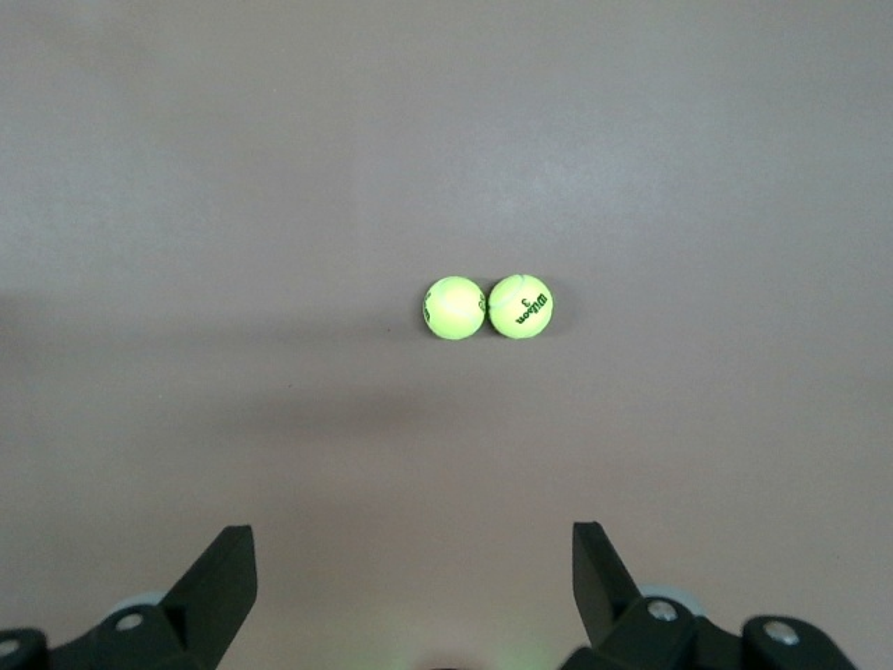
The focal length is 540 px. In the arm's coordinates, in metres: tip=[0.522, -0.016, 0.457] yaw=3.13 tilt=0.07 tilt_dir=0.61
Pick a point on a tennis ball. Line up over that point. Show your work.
Tennis ball: pixel (454, 307)
Where the gripper would land: (458, 332)
Offset right in the picture: about -0.004 m
Offset up in the picture: about 0.027 m
Picture right, in the arm's axes = (cos(yaw), sin(yaw)) = (cos(3.13), sin(3.13)) = (-1.000, 0.012)
Picture up, in the arm's axes = (-sin(yaw), cos(yaw)) = (-0.012, -1.000)
Move = offset right * picture right + offset up * picture up = -0.004 * (-1.000, 0.012) + 0.027 * (-0.012, -1.000) = (0.004, -0.027) m
Goal = tip + move = (0.522, -0.016) + (0.004, -0.027) = (0.526, -0.043) m
Length of the move = sqrt(0.004^2 + (-0.027)^2) = 0.027 m
Already lined up (within 0.02 m)? 0.027 >= 0.02, so no
